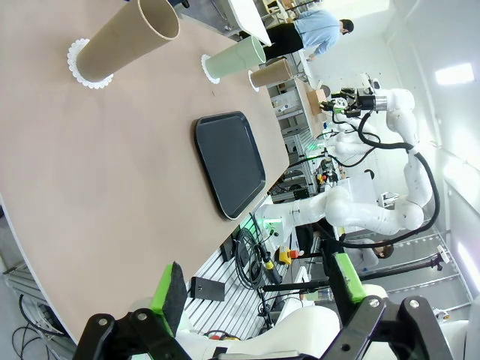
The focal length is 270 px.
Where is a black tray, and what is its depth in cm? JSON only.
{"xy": [227, 149], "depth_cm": 73.5}
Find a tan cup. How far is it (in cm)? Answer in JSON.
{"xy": [144, 25], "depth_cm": 27.7}
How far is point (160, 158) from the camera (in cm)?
49.0
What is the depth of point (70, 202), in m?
0.308
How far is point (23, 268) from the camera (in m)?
0.675
